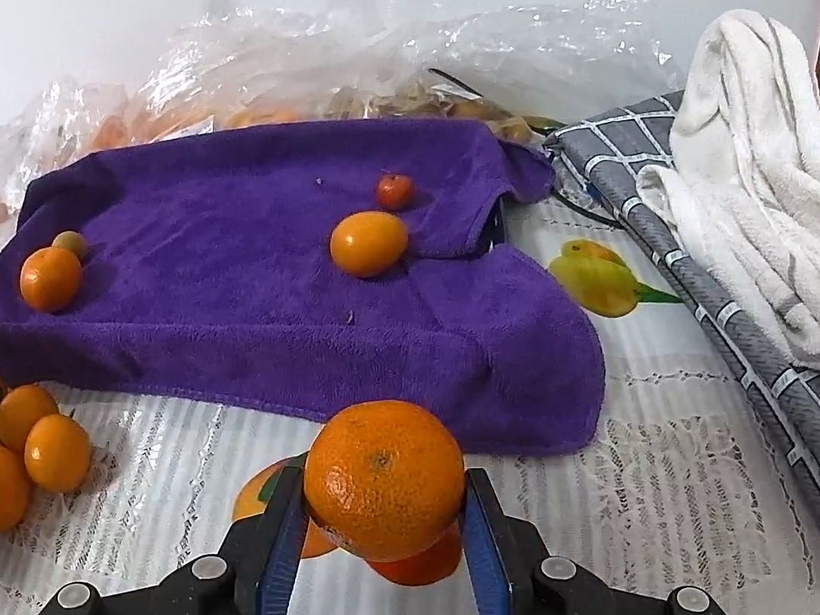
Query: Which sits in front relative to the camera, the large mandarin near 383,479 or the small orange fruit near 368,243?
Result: the large mandarin
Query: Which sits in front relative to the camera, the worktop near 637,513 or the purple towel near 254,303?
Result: the worktop
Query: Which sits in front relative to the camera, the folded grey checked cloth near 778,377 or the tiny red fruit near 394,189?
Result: the folded grey checked cloth
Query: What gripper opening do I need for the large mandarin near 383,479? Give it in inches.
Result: around 1.5 inches
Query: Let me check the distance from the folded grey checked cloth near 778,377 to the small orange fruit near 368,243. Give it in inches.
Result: around 7.8 inches
